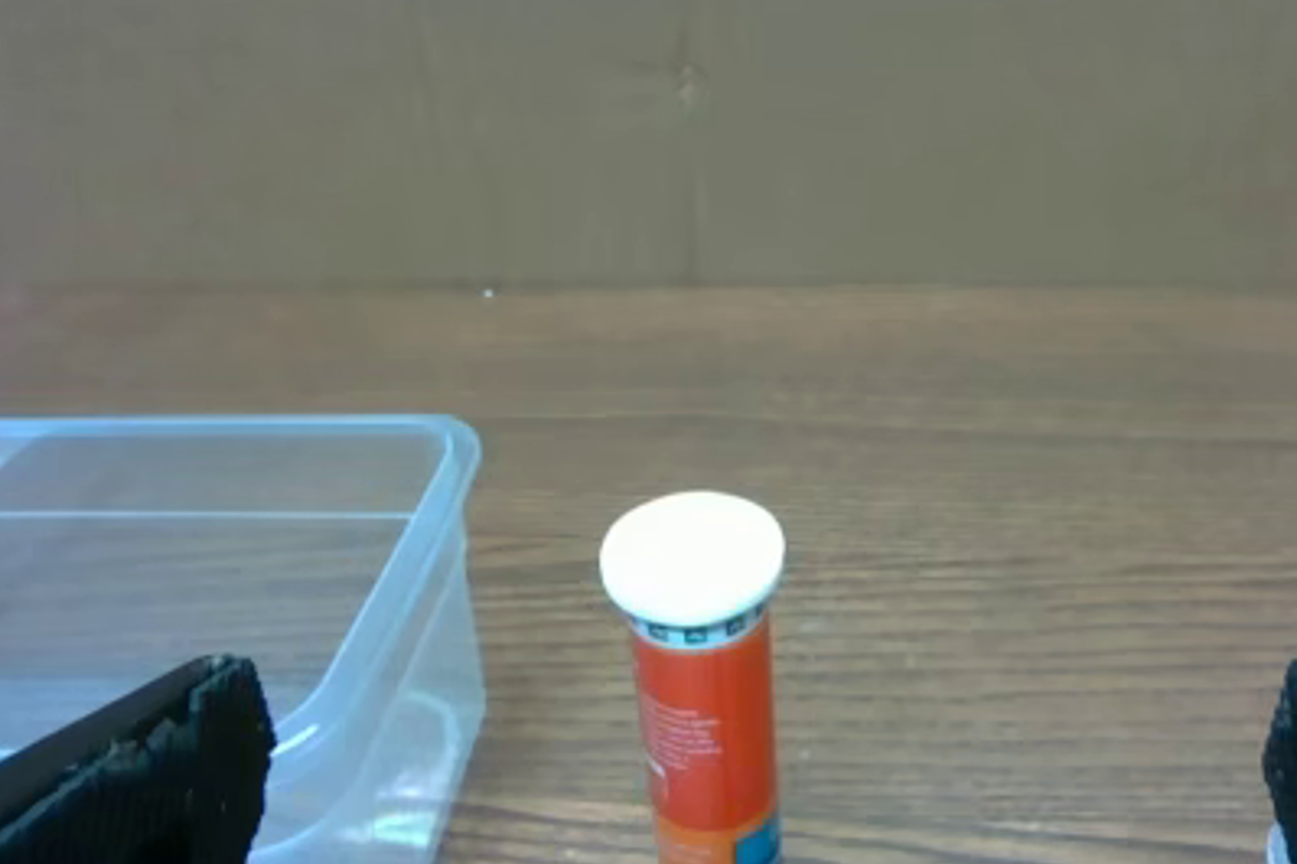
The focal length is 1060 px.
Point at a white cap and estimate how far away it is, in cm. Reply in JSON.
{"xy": [692, 549], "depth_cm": 19.8}
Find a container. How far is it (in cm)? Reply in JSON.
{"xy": [70, 552], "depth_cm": 35.3}
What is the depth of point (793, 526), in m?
0.43
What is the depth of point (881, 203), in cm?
60.9
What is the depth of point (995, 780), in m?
0.31
